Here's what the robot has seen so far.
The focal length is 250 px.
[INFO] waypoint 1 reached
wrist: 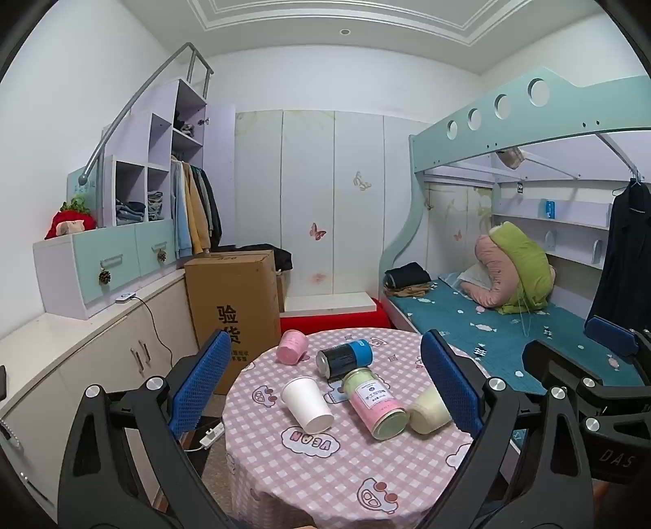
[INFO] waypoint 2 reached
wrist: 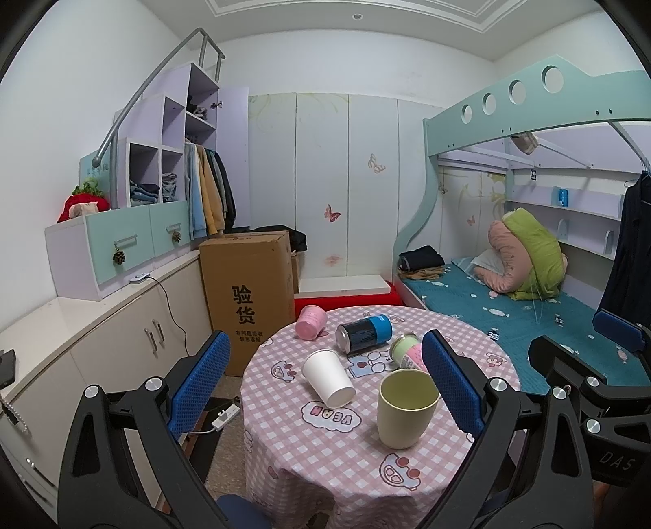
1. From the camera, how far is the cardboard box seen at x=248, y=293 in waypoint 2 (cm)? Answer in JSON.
{"estimate_cm": 122.8}
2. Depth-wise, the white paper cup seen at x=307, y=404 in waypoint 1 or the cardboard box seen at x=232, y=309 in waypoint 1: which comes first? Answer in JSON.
{"estimate": "white paper cup"}
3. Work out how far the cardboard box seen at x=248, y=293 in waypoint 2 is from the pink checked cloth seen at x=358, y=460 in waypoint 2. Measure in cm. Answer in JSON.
{"estimate_cm": 107.0}
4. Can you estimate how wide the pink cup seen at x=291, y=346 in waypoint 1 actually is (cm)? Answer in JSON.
{"estimate_cm": 6.6}
